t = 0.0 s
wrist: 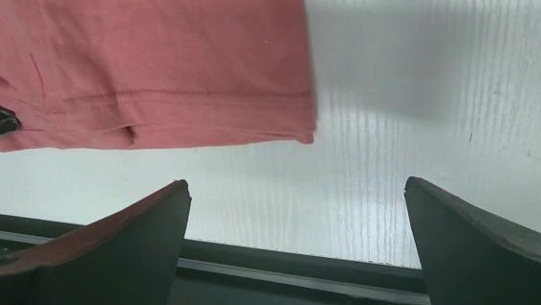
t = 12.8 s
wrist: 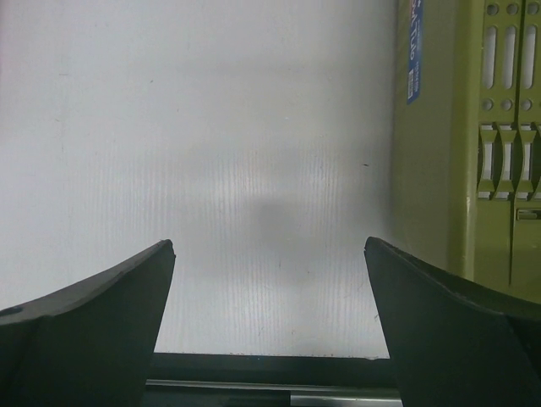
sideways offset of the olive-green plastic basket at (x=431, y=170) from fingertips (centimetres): right 9
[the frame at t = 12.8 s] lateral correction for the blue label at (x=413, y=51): right
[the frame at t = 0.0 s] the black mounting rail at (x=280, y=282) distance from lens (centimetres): 27
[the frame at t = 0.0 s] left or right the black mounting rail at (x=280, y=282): left
